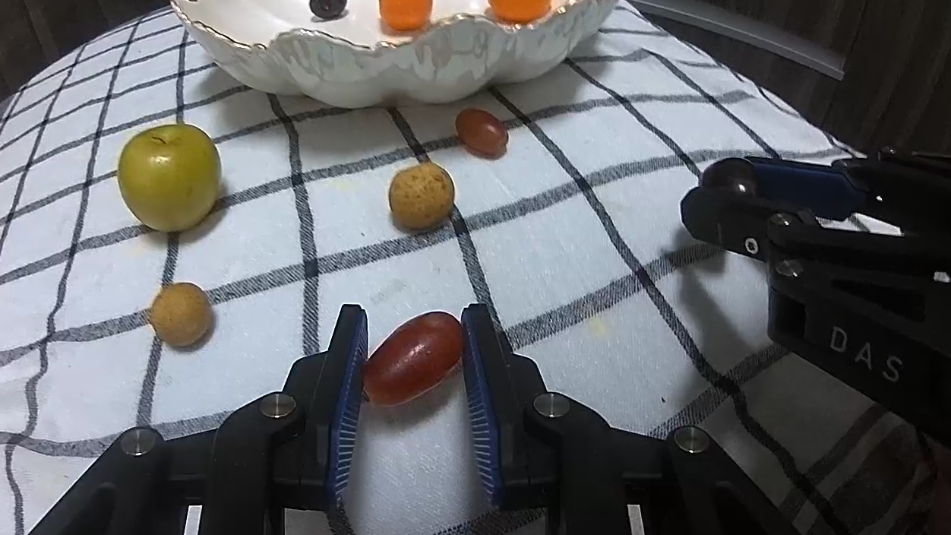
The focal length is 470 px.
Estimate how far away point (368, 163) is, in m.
0.22
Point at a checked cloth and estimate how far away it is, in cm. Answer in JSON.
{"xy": [571, 215], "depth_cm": 18.4}
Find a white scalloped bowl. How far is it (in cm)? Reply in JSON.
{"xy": [419, 63], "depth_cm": 18.6}
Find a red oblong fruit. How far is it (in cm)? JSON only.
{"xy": [413, 359], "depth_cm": 10.8}
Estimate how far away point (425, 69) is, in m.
0.19
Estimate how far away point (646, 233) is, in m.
0.17
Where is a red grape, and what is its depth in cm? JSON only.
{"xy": [481, 131], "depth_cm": 21.1}
